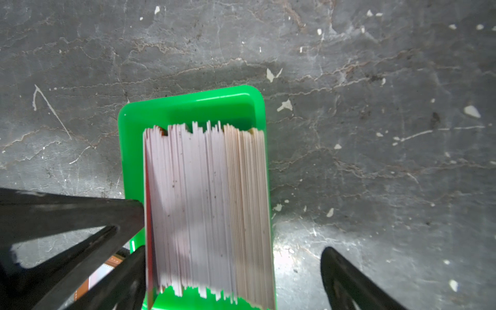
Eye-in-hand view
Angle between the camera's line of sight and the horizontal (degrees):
81
